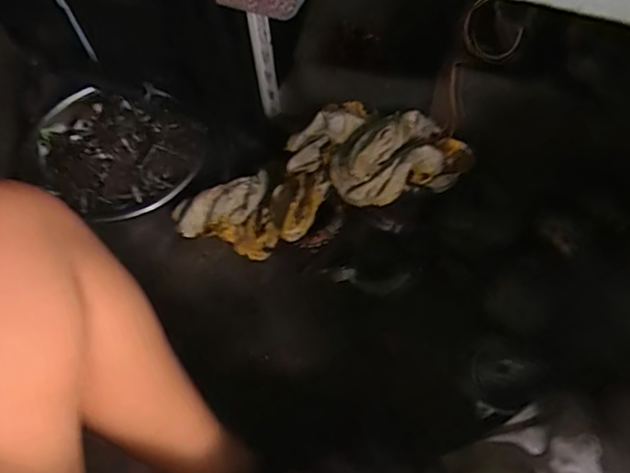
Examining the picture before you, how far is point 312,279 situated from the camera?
0.81m

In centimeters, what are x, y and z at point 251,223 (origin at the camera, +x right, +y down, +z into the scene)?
(-9.9, -2.0, 83.0)

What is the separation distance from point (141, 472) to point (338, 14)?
74.8 centimetres

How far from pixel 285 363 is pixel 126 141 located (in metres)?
0.42

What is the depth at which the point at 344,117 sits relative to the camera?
73.9 centimetres

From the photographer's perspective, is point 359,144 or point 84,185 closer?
point 359,144

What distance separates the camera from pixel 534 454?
0.65 m

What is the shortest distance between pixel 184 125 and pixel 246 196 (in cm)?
16.1

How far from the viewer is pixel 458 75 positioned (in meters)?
0.66

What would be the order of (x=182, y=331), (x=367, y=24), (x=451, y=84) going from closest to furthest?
(x=451, y=84), (x=182, y=331), (x=367, y=24)

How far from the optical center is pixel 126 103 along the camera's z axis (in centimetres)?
85.8

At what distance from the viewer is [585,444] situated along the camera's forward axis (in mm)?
610

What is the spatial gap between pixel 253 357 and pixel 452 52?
503 millimetres

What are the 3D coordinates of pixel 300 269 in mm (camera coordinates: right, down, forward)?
(-23, 50, 814)

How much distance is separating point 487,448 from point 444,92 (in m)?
0.45

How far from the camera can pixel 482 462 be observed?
0.64 metres

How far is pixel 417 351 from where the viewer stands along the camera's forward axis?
73.4 cm

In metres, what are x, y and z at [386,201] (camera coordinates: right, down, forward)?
(0.096, -0.047, 0.715)

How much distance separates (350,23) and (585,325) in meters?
0.60

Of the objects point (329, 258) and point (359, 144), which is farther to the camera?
point (329, 258)

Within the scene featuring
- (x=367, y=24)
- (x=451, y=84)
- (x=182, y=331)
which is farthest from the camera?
(x=367, y=24)

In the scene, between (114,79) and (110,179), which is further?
(114,79)

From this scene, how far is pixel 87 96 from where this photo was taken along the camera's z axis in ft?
2.94
